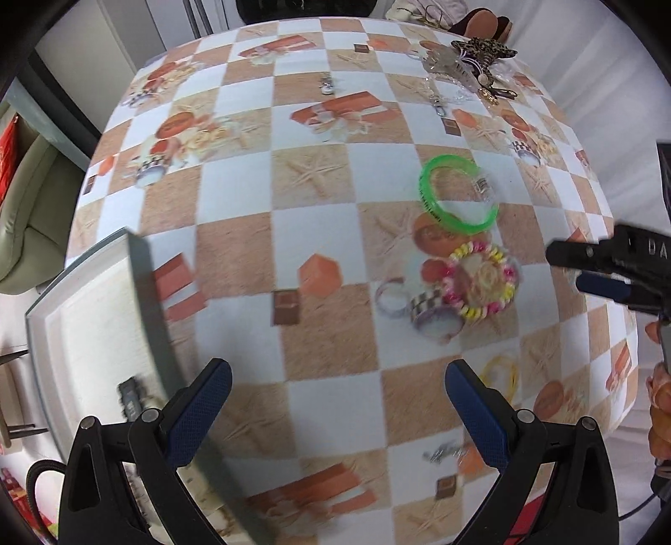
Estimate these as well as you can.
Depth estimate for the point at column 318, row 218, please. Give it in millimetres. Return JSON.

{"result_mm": 194}

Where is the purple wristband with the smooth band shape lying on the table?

The wristband is bright green, not purple, and it lies right of the middle of the table, just above the beaded bracelet.

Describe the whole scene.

A table with a white and tan checked cloth, printed with starfish and other pictures, holds several bracelets and small trinkets. A shallow tray with a pale inside and a grey rim sits at the left, and two black gripper fingers with blue pads reach in from the bottom. A green padded seat is partly visible at the left, and white fabric hangs at the right.

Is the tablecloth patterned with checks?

Yes, it is checked.

